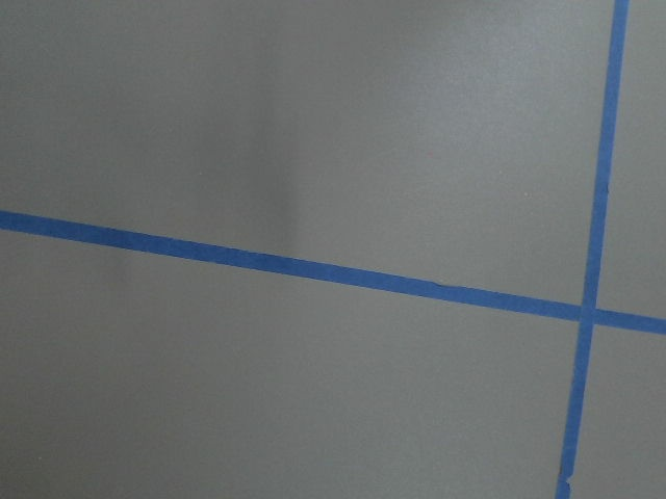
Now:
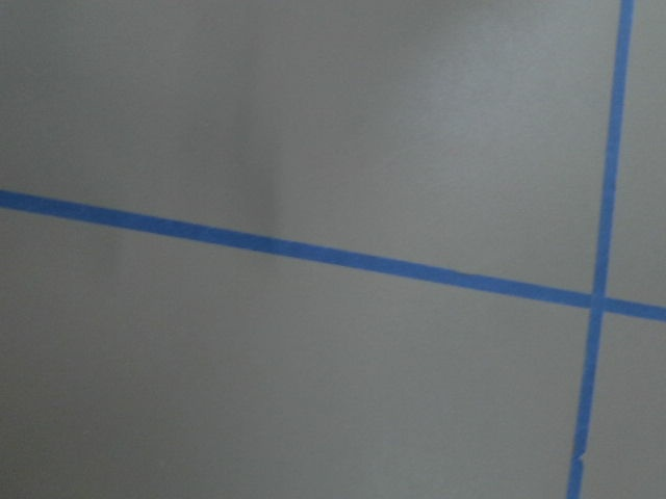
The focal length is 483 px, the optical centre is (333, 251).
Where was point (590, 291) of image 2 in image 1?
[580, 302]
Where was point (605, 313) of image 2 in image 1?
[594, 325]
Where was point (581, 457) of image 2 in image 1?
[568, 480]
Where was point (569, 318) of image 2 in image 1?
[557, 331]
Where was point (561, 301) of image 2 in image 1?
[548, 313]
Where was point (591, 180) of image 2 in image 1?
[582, 183]
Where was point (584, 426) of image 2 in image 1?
[571, 446]
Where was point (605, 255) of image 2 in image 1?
[596, 263]
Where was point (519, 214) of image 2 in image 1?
[504, 220]
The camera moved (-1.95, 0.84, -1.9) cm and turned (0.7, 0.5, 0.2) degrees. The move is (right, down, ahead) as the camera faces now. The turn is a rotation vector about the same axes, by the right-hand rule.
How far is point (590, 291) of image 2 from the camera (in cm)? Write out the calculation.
Same point in image 1: (580, 302)
Lens distortion: small
Without the rotation = (580, 302) rotated by (-0.7, -0.5, -0.2) degrees = (575, 307)
Shift in y = 307 - 291 = 16 px
Pixels from centre = 307 - 251 = 56 px
Depth = (focal length * move down - pixels from centre * move ahead) / shift = (483 * 0.84 - 56 * (-1.9)) / 16 = (405.72 - (-106.4)) / 16 = 512.12 / 16 = 32.0 cm
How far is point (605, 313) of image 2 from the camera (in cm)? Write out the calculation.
Same point in image 1: (594, 325)
Lens distortion: small
Without the rotation = (594, 325) rotated by (-0.7, -0.5, -0.2) degrees = (589, 330)
Shift in y = 330 - 313 = 17 px
Pixels from centre = 330 - 251 = 79 px
Depth = (focal length * move down - pixels from centre * move ahead) / shift = (483 * 0.84 - 79 * (-1.9)) / 17 = (405.72 - (-150.1)) / 17 = 555.82 / 17 = 32.7 cm
